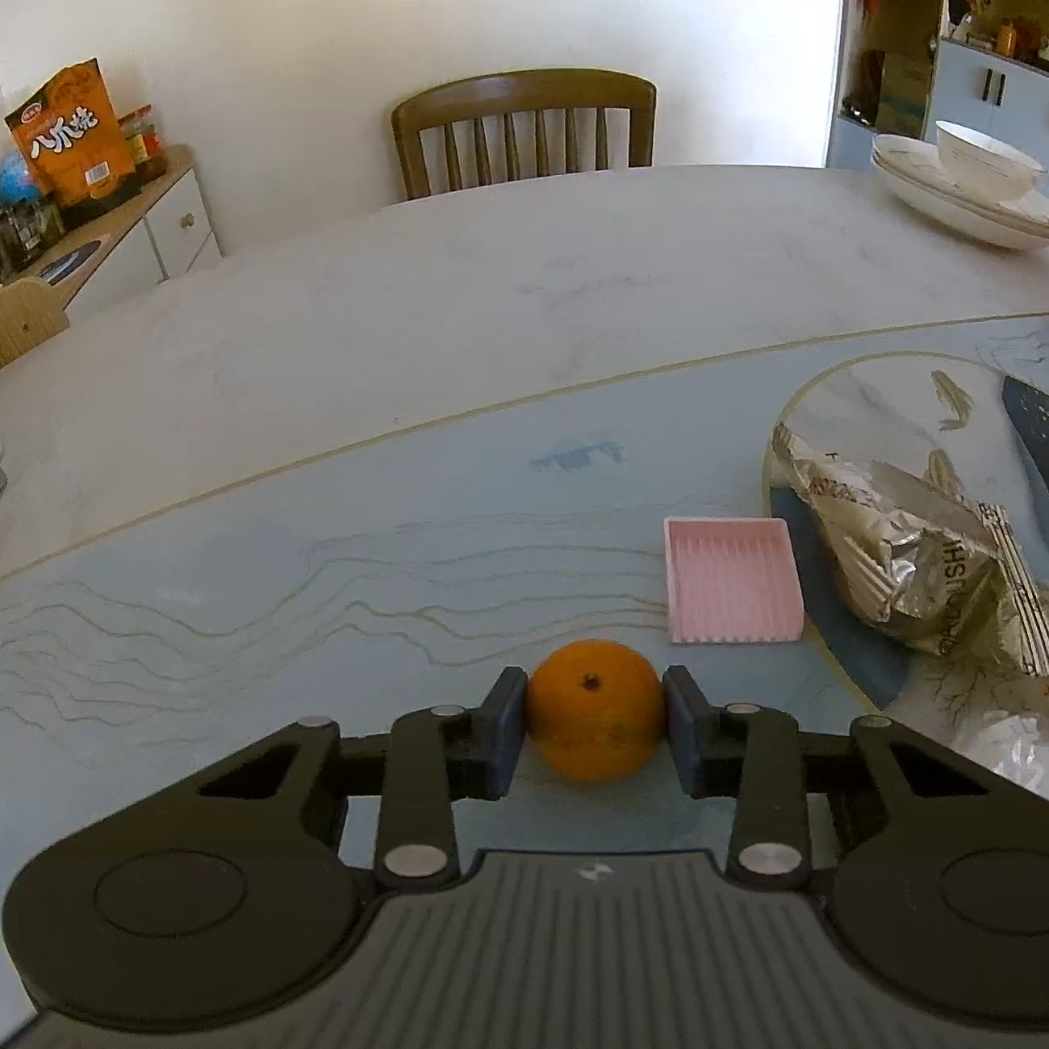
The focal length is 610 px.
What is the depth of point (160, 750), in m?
0.16
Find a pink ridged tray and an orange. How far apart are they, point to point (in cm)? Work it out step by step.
Pink ridged tray: pixel (732, 591), depth ≈ 19.2 cm
Orange: pixel (595, 708), depth ≈ 12.4 cm
Difference in the image plane ≈ 4.8 cm
Depth difference = 19.2 − 12.4 = 6.8 cm
Total distance = √(difference in the image plane² + depth difference²) = √(4.8² + 6.8²) = 8.3 cm
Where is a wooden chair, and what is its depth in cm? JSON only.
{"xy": [525, 93], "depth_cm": 80.7}
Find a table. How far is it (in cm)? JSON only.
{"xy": [520, 307], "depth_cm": 30.8}
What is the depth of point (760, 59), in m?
0.89
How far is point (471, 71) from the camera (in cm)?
79.5
